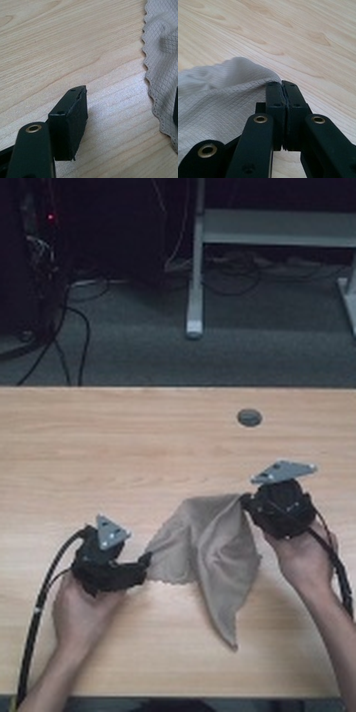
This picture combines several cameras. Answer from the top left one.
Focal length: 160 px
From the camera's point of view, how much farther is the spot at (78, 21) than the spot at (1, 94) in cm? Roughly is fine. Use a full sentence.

Seen from the camera, the spot at (78, 21) lies further off than the spot at (1, 94) by about 3 centimeters.

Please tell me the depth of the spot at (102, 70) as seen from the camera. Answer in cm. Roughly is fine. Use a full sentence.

The camera sees the spot at (102, 70) at a depth of 13 centimeters.

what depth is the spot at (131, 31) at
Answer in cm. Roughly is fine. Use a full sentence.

Relative to the camera, the spot at (131, 31) sits at a depth of 15 centimeters.

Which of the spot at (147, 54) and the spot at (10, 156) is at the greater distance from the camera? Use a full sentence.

Measured from the camera, the farther of the spot at (147, 54) and the spot at (10, 156) is the spot at (147, 54).

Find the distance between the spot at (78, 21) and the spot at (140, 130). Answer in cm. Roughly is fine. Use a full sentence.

The distance from the spot at (78, 21) to the spot at (140, 130) is 12 centimeters.

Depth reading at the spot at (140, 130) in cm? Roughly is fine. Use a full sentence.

From where the picture was taken, the spot at (140, 130) is about 10 centimeters away.

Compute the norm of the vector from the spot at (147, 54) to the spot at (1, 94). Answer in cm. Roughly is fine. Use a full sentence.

The real-world distance between the spot at (147, 54) and the spot at (1, 94) is approximately 11 centimeters.

